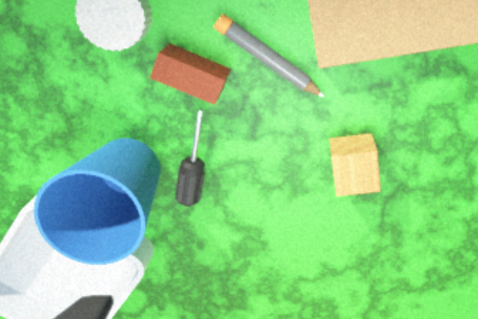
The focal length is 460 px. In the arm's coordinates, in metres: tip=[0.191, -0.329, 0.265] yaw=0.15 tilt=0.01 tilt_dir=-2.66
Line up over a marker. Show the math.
Marker: at (266, 54)
Where the gripper would land: (304, 45)
Offset right in the picture ~ -0.030 m
Offset up in the picture ~ -0.004 m
Picture right, in the arm's axes = (cos(yaw), sin(yaw)) = (cos(0.15), sin(0.15)) = (0.989, 0.149)
Picture up, in the arm's axes = (-sin(yaw), cos(yaw)) = (-0.149, 0.989)
Move = offset right * picture right + offset up * picture up = -0.030 * (0.989, 0.149) + (-0.004) * (-0.149, 0.989) = (-0.029, -0.008) m
Target = tip + move = (0.191, -0.329) + (-0.029, -0.008) = (0.162, -0.337) m
Length of the move = sqrt((-0.029)**2 + (-0.008)**2) = 0.030 m
Lined up before moving (within 0.02 m)? 0.030 >= 0.02, so no
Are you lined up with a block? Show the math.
Block: at (189, 73)
Where the gripper would land: (304, 45)
Offset right in the picture ~ -0.087 m
Offset up in the picture ~ -0.012 m
Picture right, in the arm's axes = (cos(yaw), sin(yaw)) = (cos(0.15), sin(0.15)) = (0.989, 0.149)
Picture up, in the arm's axes = (-sin(yaw), cos(yaw)) = (-0.149, 0.989)
Move = offset right * picture right + offset up * picture up = -0.087 * (0.989, 0.149) + (-0.012) * (-0.149, 0.989) = (-0.084, -0.025) m
Target = tip + move = (0.191, -0.329) + (-0.084, -0.025) = (0.107, -0.354) m
Length of the move = sqrt((-0.084)**2 + (-0.025)**2) = 0.088 m
Lined up (within 0.02 m)? 0.088 >= 0.02, so no
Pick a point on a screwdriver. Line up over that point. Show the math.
Screwdriver: at (191, 171)
Where the gripper would land: (304, 45)
Offset right in the picture ~ -0.096 m
Offset up in the picture ~ -0.101 m
Picture right, in the arm's axes = (cos(yaw), sin(yaw)) = (cos(0.15), sin(0.15)) = (0.989, 0.149)
Picture up, in the arm's axes = (-sin(yaw), cos(yaw)) = (-0.149, 0.989)
Move = offset right * picture right + offset up * picture up = -0.096 * (0.989, 0.149) + (-0.101) * (-0.149, 0.989) = (-0.080, -0.114) m
Target = tip + move = (0.191, -0.329) + (-0.080, -0.114) = (0.111, -0.443) m
Length of the move = sqrt((-0.080)**2 + (-0.114)**2) = 0.139 m
Lined up before moving (within 0.02 m)? 0.139 >= 0.02, so no
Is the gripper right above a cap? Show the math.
Cap: at (113, 14)
Where the gripper would land: (304, 45)
Offset right in the picture ~ -0.144 m
Offset up in the picture ~ 0.030 m
Picture right, in the arm's axes = (cos(yaw), sin(yaw)) = (cos(0.15), sin(0.15)) = (0.989, 0.149)
Picture up, in the arm's axes = (-sin(yaw), cos(yaw)) = (-0.149, 0.989)
Move = offset right * picture right + offset up * picture up = -0.144 * (0.989, 0.149) + 0.030 * (-0.149, 0.989) = (-0.147, 0.008) m
Target = tip + move = (0.191, -0.329) + (-0.147, 0.008) = (0.044, -0.321) m
Length of the move = sqrt((-0.147)**2 + 0.008**2) = 0.147 m
Lined up (within 0.02 m)? 0.147 >= 0.02, so no
